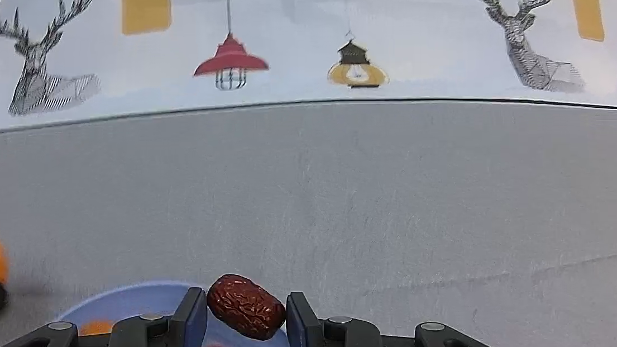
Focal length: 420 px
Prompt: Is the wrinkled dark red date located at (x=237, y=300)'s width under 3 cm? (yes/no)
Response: yes

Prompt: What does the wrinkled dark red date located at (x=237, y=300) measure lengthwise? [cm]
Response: about 2.8 cm

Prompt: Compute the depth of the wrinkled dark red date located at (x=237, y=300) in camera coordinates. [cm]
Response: about 14.4 cm

